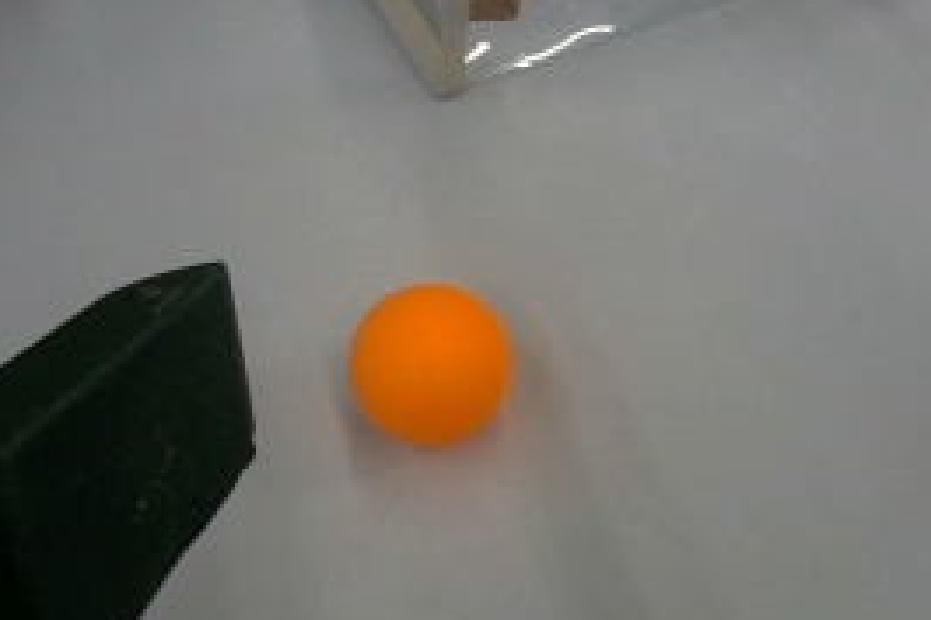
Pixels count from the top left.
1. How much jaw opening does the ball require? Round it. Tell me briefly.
Something like 4 centimetres.
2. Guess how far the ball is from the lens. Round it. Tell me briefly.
It's roughly 18 centimetres from the lens.
